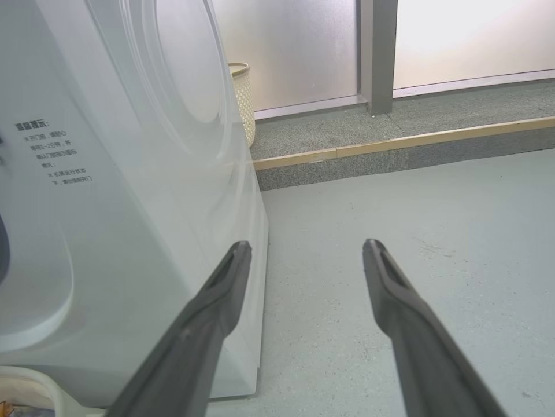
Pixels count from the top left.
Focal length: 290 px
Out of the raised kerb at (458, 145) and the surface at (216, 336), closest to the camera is the surface at (216, 336).
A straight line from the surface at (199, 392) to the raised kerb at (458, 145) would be 108.0 centimeters long.
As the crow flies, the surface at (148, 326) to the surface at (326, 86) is 107.1 centimeters.
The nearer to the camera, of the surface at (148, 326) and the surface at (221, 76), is the surface at (148, 326).
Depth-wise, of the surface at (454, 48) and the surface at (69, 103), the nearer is the surface at (69, 103).
